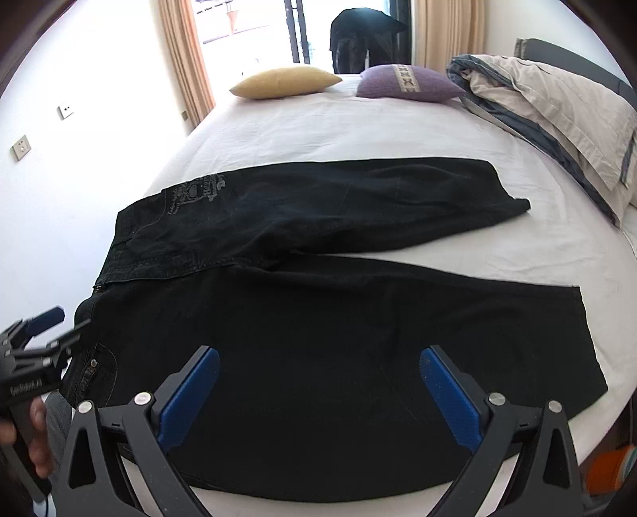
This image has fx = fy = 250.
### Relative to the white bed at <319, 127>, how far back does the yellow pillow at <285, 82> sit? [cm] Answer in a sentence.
The yellow pillow at <285, 82> is 20.3 cm farther back.

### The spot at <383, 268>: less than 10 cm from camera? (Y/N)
N

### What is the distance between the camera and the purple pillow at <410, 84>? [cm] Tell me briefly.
Roughly 71.2 cm from the viewpoint.

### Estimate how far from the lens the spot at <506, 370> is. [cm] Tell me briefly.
19.8 cm.

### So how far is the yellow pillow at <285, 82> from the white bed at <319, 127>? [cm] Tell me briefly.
47.4 cm

